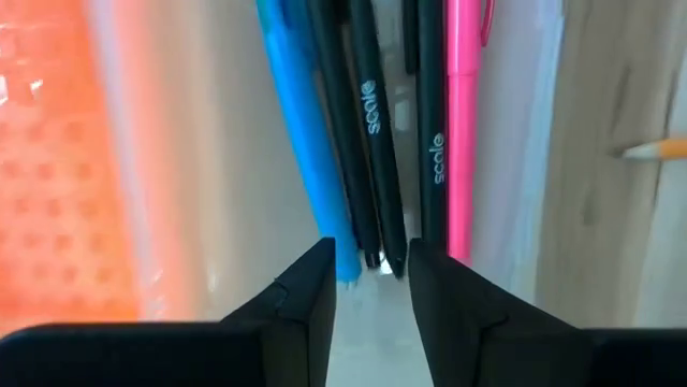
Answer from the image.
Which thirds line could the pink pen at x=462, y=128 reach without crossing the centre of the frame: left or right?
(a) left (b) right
b
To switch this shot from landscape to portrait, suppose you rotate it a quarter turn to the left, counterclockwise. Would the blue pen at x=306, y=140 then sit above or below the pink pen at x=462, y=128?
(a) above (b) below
b
